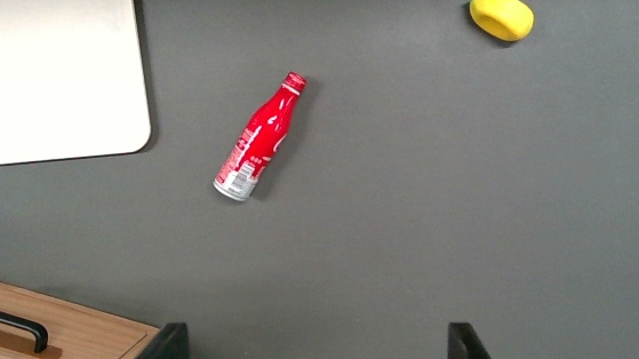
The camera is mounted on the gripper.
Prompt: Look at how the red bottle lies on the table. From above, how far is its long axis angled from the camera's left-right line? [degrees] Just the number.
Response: 58

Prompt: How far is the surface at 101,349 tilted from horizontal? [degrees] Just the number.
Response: 90

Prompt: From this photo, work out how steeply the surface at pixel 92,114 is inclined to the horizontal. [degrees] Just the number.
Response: 0

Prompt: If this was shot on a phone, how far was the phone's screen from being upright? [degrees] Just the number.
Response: 82

